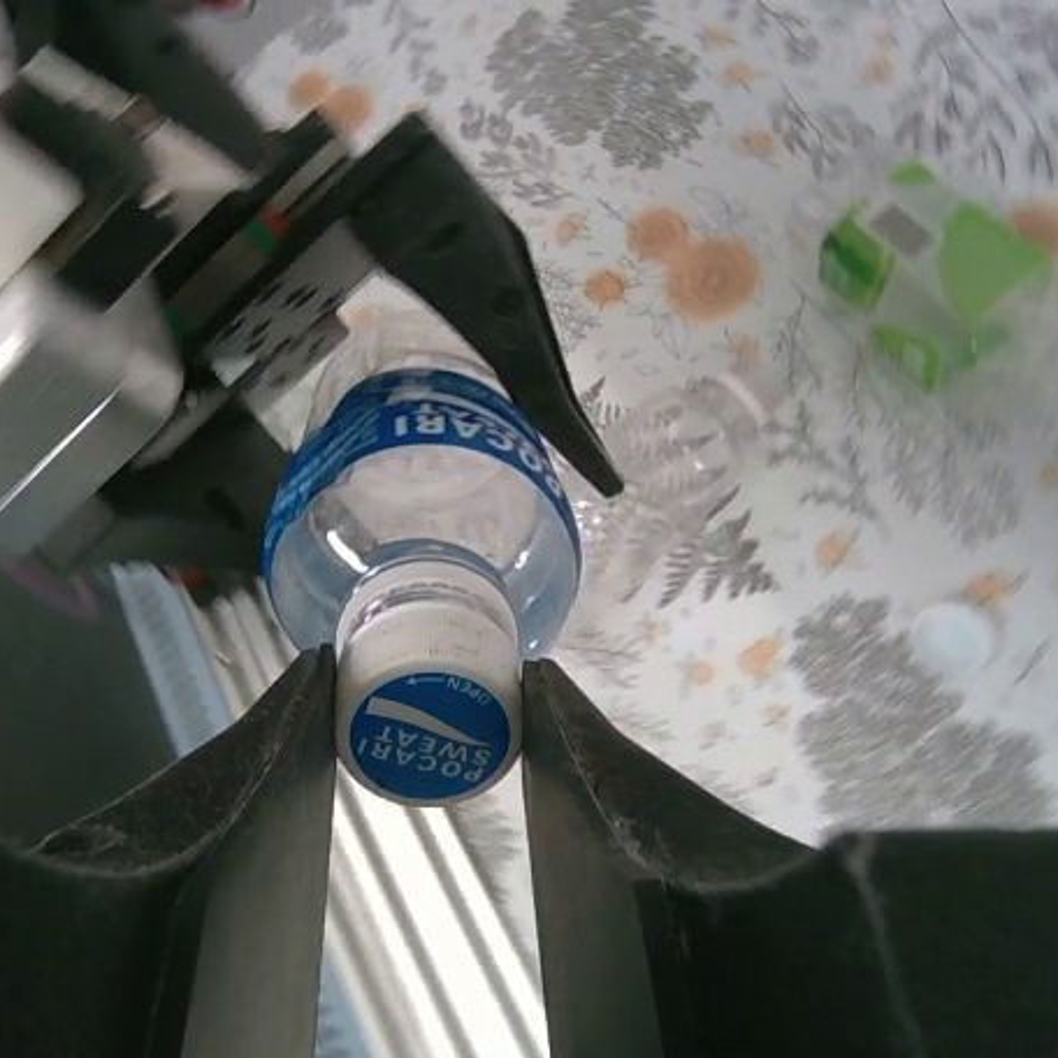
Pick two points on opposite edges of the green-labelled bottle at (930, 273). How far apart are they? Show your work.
Real span ≈ 13.8 cm
Opposite edges: (831, 174), (1030, 373)
Span in pixels = sqrt((1030 - 831)^2 + (373 - 174)^2) = 281 px
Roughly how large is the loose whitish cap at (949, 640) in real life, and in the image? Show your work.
Real span ≈ 3.2 cm
Opposite edges: (925, 665), (979, 611)
Span in pixels = sqrt((979 - 925)^2 + (665 - 611)^2) = 76 px
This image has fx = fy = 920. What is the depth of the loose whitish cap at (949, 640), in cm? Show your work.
Distance from the camera = focal length * real span / span in pixels = 920 * 3.2 / 76 = 38.7 cm
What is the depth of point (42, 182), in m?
0.104
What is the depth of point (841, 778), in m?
0.387
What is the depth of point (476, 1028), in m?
0.424
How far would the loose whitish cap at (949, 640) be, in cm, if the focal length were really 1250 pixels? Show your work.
Distance from the camera = focal length * real span / span in pixels = 1250 * 3.2 / 76 = 52.6 cm
